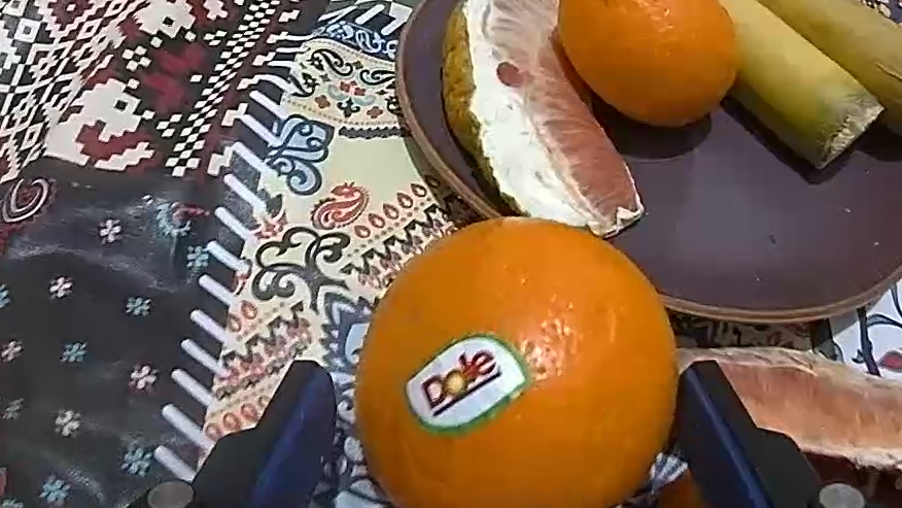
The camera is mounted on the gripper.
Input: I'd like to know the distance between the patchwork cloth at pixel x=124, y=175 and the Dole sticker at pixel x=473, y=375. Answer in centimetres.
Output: Approximately 12cm
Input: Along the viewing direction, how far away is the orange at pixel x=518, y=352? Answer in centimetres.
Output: Approximately 10cm
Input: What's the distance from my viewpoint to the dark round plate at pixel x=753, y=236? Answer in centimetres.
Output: Approximately 18cm
